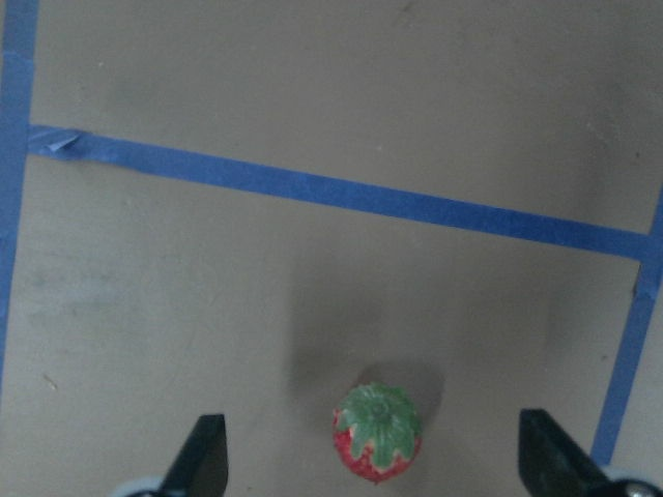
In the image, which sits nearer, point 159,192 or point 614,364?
point 159,192

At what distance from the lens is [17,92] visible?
15.8cm

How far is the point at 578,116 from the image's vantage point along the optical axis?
0.175 meters

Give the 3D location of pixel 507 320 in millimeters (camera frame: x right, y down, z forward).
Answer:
(67, 27, 185)

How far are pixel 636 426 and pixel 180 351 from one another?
0.604ft

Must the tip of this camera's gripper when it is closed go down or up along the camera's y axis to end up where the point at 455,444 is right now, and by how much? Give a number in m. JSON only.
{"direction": "down", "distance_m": 0.019}

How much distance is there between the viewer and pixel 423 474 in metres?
0.191

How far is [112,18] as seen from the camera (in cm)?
15.7

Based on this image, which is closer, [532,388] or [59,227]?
[59,227]

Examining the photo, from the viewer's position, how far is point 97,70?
15.9cm

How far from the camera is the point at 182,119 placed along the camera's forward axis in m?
0.164

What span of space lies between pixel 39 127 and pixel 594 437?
0.238 m

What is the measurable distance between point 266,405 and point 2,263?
0.346ft

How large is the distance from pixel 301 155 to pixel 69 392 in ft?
0.394

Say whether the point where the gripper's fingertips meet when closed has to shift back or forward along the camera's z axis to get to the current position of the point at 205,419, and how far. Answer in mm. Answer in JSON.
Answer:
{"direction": "back", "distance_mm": 20}

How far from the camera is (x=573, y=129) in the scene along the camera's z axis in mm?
176

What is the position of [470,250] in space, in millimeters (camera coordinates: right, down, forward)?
(51, 0, 179)

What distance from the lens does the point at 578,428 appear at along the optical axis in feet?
0.636

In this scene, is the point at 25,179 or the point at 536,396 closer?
the point at 25,179

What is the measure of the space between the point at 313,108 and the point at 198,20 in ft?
0.155

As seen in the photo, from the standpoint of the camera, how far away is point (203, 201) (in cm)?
16.8

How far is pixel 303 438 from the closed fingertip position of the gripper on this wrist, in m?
0.037

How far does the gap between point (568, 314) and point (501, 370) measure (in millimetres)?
34

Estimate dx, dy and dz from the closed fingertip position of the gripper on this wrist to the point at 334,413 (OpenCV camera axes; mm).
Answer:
(-12, 2, 14)

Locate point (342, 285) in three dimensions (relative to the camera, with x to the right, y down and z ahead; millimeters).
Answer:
(4, 13, 177)
